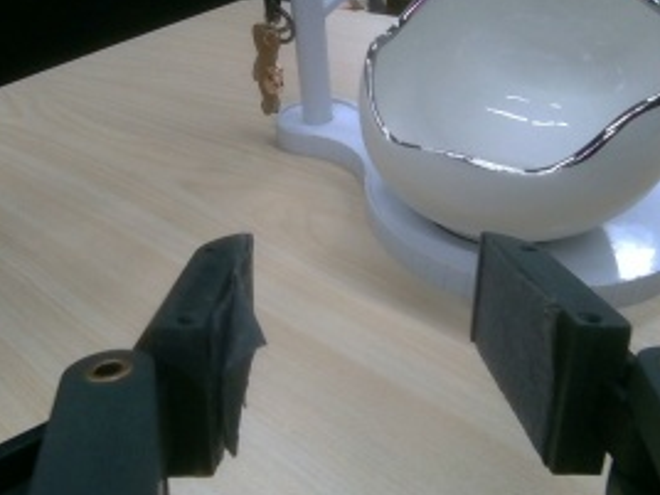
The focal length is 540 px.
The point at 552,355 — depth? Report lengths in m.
around 0.075 m
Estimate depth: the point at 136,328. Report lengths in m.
around 0.239 m
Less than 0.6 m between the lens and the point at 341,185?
yes
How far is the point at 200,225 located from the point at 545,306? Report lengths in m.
around 0.244 m
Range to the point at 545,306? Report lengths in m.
around 0.076 m
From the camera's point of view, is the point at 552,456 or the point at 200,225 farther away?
the point at 200,225
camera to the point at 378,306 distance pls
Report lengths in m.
around 0.241 m
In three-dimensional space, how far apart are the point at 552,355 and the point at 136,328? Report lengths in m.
around 0.203 m
